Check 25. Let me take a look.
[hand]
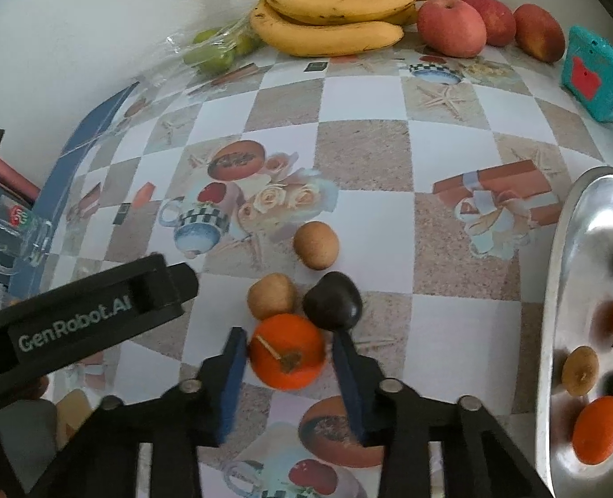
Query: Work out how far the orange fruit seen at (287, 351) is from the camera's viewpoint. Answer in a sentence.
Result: The scene depth at the orange fruit seen at (287, 351) is 10.9cm.
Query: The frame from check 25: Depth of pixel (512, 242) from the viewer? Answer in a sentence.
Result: Pixel (512, 242) lies at roughly 12.6cm from the camera.
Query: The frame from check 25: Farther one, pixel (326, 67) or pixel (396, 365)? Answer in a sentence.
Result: Of pixel (326, 67) and pixel (396, 365), the camera is farther from pixel (326, 67).
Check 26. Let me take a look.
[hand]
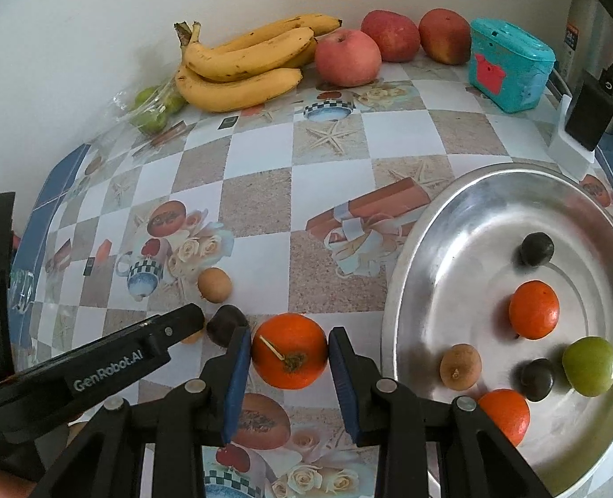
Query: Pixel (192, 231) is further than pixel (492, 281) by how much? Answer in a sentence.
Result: Relative to the camera, pixel (192, 231) is deeper than pixel (492, 281) by 7.7cm.
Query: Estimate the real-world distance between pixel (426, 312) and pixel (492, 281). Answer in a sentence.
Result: Going straight from pixel (426, 312) to pixel (492, 281) covers 5.5cm.
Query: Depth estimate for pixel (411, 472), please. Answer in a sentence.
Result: The scene depth at pixel (411, 472) is 4.2cm.
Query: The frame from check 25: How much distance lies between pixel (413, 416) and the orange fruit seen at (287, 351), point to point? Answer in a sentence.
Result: Pixel (413, 416) and the orange fruit seen at (287, 351) sit about 6.2cm from each other.
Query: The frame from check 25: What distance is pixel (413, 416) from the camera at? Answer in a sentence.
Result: Judging by eye, pixel (413, 416) is 6.1cm from the camera.
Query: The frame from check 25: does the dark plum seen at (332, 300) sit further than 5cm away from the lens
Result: yes
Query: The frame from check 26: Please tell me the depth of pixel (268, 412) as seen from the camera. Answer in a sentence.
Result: Looking through the camera, pixel (268, 412) is about 15.3cm away.
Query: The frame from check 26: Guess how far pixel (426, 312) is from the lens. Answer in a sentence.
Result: Seen from the camera, pixel (426, 312) lies at a depth of 15.1cm.
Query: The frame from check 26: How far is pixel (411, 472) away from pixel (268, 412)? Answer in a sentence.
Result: Measured in 3D, the distance from pixel (411, 472) to pixel (268, 412) is 13.4cm.
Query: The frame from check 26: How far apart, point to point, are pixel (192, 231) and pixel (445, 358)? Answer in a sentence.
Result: The 3D distance between pixel (192, 231) and pixel (445, 358) comes to 21.8cm.
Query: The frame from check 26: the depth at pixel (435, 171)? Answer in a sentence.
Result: The distance between the lens and pixel (435, 171) is 19.4cm.
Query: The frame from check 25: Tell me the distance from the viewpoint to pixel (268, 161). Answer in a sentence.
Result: The depth of pixel (268, 161) is 19.3cm.
